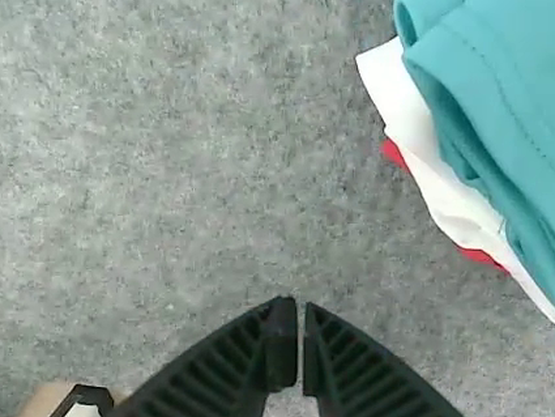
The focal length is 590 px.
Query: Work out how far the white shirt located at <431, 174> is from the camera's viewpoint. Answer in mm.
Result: ~181 mm
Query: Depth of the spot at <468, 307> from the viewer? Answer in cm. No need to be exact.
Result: ~24 cm
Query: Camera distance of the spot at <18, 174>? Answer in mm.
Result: ~238 mm
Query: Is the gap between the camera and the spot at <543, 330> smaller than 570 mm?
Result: yes
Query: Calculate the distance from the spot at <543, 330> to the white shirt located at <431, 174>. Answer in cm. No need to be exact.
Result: ~11 cm
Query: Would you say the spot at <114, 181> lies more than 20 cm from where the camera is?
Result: yes
